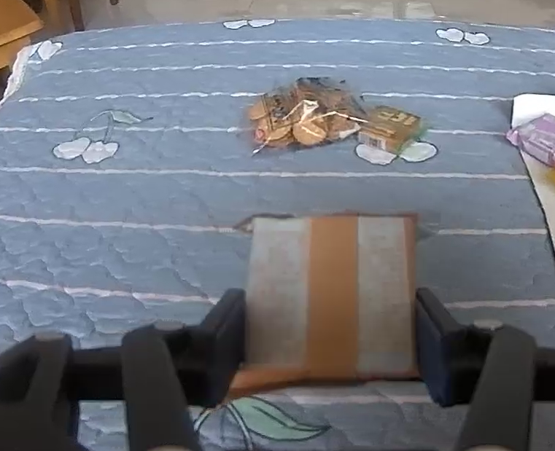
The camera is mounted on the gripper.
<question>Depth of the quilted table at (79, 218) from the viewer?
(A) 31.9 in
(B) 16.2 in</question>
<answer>(B) 16.2 in</answer>
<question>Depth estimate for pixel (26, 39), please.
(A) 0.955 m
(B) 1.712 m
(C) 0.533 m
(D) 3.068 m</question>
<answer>(A) 0.955 m</answer>
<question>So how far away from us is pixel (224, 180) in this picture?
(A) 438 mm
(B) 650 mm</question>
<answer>(A) 438 mm</answer>
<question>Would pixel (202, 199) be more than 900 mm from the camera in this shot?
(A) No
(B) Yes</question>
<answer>(A) No</answer>
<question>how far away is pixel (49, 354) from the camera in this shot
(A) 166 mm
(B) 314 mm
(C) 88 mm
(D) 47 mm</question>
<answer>(C) 88 mm</answer>
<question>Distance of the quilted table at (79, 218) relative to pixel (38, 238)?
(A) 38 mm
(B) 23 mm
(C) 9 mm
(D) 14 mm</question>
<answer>(A) 38 mm</answer>
